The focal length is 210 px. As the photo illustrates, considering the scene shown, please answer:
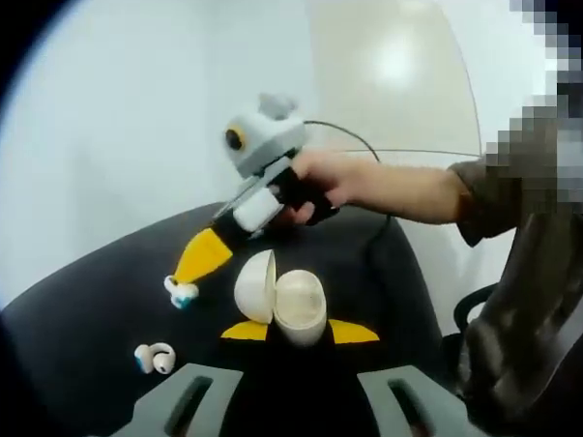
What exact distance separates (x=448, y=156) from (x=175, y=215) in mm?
971

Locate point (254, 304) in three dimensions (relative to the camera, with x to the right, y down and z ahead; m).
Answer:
(-0.017, 0.040, 0.089)

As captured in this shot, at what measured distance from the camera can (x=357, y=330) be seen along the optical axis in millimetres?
85

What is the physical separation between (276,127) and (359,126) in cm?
52.8

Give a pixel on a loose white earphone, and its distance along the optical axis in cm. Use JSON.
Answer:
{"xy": [155, 358], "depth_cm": 8.1}

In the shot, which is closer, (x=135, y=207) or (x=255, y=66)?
(x=135, y=207)

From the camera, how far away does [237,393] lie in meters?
0.046

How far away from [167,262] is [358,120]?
638 millimetres

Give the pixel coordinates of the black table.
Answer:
[92,306]

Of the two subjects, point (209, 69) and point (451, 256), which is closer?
point (451, 256)

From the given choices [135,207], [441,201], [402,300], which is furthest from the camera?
[135,207]

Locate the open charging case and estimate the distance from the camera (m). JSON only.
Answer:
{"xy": [280, 303], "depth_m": 0.100}

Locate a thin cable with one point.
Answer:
(370, 147)

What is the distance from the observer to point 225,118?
715 mm

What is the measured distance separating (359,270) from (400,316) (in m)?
0.076

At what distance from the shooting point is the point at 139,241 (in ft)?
1.255

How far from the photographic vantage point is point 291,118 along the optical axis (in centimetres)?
17.7

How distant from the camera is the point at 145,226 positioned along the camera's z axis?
53.7 centimetres

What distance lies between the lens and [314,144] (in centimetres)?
65.8

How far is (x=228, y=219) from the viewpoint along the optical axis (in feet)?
0.473

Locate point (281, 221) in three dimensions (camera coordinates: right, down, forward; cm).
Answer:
(-1.0, 0.4, 22.1)

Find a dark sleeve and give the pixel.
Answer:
(488, 195)
